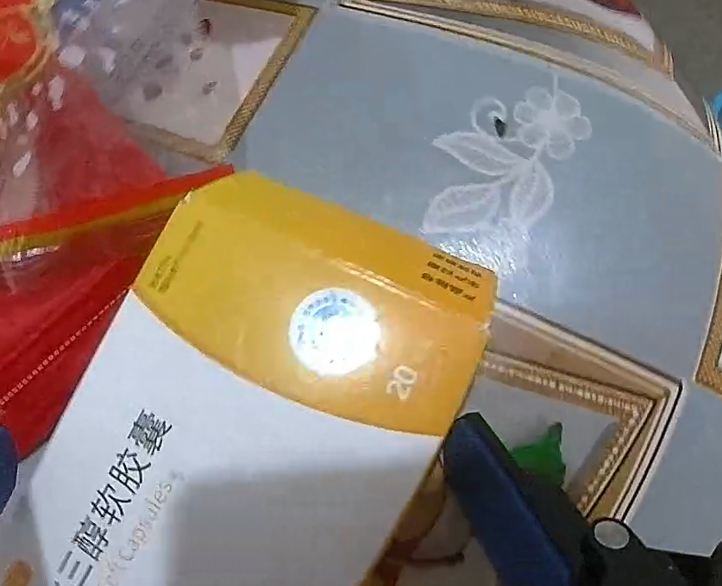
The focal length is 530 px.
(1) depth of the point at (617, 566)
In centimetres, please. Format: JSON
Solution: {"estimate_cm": 6.9}
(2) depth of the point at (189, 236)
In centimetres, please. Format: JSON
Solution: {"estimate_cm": 10.4}
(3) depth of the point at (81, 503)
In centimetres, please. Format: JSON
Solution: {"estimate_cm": 9.1}
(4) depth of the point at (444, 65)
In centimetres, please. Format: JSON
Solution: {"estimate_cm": 14.8}
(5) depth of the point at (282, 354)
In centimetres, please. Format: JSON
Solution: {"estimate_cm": 9.7}
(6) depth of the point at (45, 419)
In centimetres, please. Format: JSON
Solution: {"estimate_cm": 12.0}
